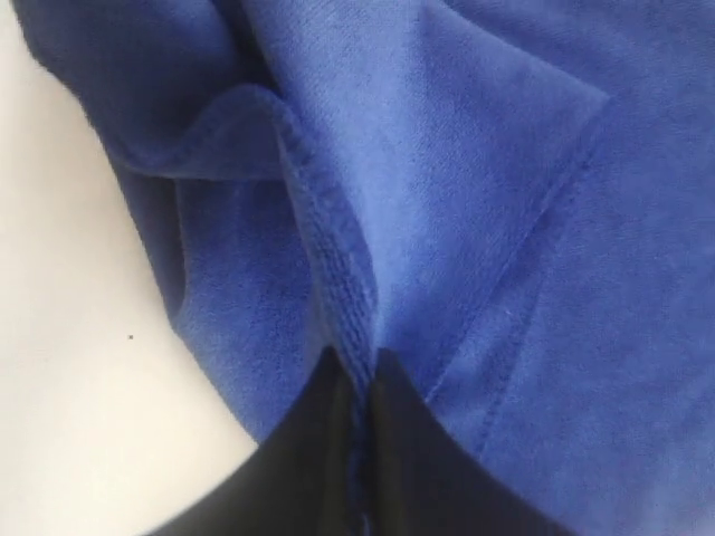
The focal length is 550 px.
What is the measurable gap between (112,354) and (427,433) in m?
0.18

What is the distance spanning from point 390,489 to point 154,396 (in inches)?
7.12

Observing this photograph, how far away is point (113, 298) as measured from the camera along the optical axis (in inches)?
8.78

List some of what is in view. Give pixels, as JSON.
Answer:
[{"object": "blue towel", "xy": [335, 258]}]

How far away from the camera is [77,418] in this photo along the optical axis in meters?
0.23

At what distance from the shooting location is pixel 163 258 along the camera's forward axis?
20.4cm

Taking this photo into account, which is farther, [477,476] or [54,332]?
[54,332]

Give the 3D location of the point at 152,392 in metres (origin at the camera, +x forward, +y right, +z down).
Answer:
(0.225, -0.083, 0.060)

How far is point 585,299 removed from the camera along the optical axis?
8.21 inches

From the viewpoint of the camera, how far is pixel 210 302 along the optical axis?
19.6 cm

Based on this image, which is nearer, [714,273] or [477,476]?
[477,476]

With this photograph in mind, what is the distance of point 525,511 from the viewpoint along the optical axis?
0.06 m

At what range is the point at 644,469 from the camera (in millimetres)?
207

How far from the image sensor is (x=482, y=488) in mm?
69

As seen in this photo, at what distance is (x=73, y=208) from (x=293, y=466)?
0.19 meters

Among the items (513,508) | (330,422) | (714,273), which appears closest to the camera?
(513,508)

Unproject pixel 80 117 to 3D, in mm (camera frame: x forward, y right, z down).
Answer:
(219, -108, -50)

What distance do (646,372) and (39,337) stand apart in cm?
23.8
